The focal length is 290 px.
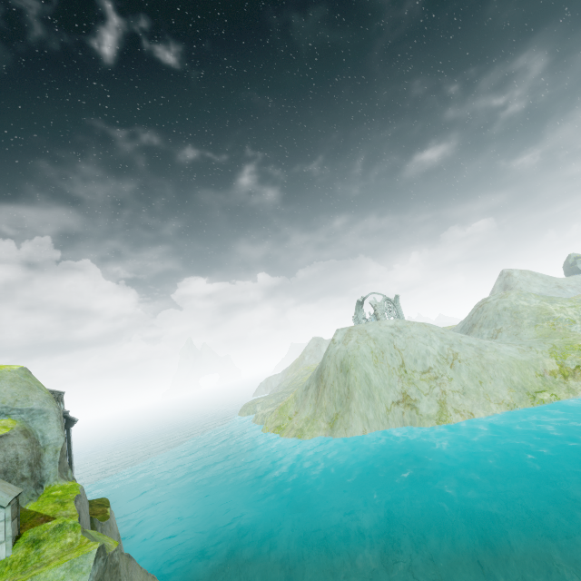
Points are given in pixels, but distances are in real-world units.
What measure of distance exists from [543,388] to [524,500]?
871 centimetres

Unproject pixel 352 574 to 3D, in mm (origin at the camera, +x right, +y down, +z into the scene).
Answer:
(3360, 15327, 15695)

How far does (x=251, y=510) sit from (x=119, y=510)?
15.8m

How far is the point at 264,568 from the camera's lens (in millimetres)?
17812

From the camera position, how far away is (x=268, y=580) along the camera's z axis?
56.8 ft

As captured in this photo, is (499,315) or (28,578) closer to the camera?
(28,578)

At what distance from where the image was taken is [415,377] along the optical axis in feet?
78.5

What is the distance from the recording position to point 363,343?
2694 cm

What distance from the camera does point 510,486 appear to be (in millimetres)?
15641

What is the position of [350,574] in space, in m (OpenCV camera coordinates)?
(3.27, 15.35, 15.72)

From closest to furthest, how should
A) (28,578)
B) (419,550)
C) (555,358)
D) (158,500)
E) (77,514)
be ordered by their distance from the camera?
1. (28,578)
2. (77,514)
3. (419,550)
4. (555,358)
5. (158,500)

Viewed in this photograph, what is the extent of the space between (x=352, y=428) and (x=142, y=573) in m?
17.1

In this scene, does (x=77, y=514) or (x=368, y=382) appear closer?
(x=77, y=514)

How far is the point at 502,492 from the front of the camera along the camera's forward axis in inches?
609

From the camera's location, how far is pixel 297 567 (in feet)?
55.4

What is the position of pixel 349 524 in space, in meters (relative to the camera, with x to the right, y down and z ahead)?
(3.56, 13.99, 17.39)

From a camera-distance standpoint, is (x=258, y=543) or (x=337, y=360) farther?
(x=337, y=360)

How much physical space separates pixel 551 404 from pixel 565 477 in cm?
529

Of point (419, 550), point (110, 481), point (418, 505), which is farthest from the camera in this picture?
point (110, 481)

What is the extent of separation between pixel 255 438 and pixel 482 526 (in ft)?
92.3

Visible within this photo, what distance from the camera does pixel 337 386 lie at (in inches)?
1054

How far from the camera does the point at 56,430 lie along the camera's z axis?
35.4 feet

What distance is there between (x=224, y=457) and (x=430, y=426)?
2637 centimetres
